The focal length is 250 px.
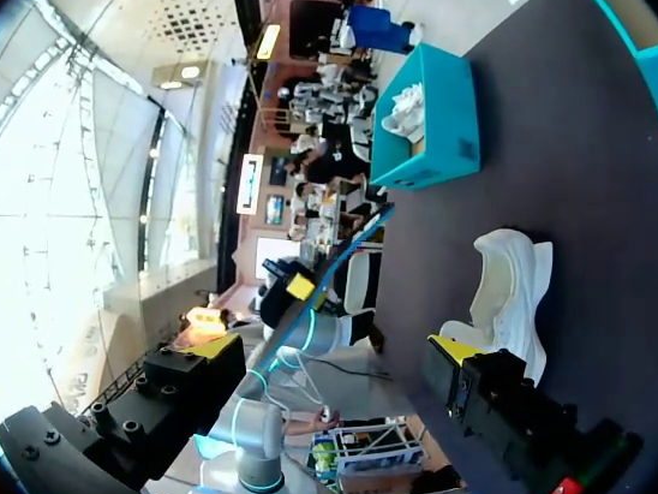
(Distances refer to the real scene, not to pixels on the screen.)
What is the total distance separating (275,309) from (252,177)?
744.5cm

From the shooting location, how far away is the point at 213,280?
285.19 inches

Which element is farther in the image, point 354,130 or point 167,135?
point 167,135

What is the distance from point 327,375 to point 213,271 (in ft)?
23.707

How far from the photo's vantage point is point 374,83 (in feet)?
12.979

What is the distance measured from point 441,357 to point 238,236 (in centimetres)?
782.8

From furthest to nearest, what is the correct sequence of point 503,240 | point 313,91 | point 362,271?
1. point 313,91
2. point 362,271
3. point 503,240

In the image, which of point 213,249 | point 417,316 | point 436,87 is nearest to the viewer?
point 436,87

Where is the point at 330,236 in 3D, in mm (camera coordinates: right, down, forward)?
(20, -119, 2796)

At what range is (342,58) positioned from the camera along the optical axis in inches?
172.24

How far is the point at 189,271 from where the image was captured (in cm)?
645.9

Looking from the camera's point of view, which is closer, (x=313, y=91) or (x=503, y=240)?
(x=503, y=240)

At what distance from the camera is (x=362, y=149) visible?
1.825 m

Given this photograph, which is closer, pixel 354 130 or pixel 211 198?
pixel 354 130

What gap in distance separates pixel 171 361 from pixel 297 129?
24.932 feet

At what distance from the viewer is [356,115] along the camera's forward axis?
4.190 metres

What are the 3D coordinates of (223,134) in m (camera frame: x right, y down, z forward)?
(-3.120, -3.330, 6.498)

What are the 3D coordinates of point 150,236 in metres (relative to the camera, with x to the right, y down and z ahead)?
(-4.257, -0.260, 4.951)

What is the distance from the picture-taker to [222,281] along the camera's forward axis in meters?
7.389

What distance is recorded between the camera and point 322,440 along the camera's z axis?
68.36 inches

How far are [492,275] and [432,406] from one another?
16.33 inches

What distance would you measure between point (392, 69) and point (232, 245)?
6432mm

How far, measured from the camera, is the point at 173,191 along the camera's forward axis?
17.959 feet
